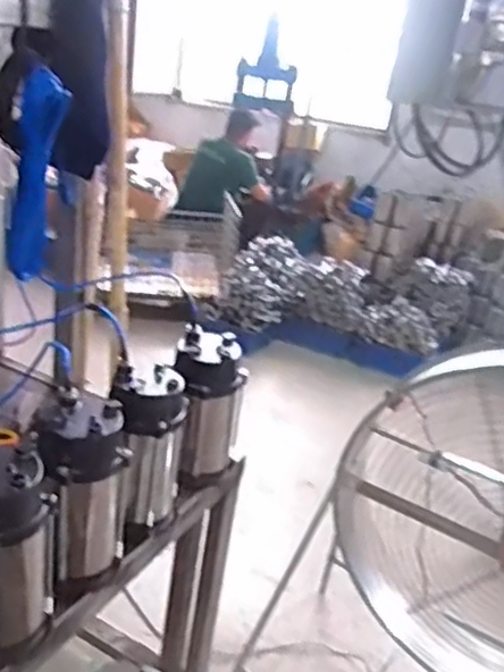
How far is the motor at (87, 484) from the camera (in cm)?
100.9
